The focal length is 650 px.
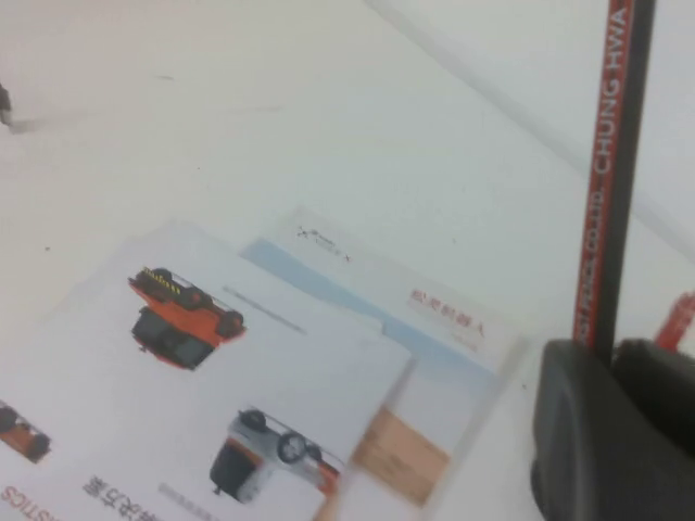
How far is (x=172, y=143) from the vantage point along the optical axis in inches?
23.44

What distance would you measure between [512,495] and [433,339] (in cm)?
12.9

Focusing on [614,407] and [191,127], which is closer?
[614,407]

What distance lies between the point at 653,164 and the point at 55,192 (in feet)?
1.763

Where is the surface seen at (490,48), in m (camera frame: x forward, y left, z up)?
(0.741, -0.170, 0.247)

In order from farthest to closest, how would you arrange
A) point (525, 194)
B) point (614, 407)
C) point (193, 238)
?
point (525, 194) → point (193, 238) → point (614, 407)

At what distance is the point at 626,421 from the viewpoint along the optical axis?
0.082 metres

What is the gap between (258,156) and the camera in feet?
1.996

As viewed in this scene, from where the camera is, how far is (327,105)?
2.300ft

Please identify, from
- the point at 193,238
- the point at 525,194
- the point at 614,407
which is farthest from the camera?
the point at 525,194

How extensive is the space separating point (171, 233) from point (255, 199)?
0.083 meters

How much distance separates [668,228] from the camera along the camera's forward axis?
25.56 inches

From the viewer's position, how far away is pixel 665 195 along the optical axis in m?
0.638

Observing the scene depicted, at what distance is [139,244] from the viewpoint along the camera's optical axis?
0.498 m

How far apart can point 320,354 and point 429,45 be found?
1.611ft

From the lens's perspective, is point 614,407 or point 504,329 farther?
point 504,329

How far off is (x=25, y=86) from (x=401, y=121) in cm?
37.1

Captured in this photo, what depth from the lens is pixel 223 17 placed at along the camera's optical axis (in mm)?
792

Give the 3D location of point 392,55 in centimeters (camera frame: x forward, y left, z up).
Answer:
(81.9, -6.7, 26.4)

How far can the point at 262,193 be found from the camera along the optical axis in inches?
22.44

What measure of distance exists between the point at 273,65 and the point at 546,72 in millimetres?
296

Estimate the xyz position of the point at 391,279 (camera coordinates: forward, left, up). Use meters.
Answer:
(0.542, -0.044, -0.010)
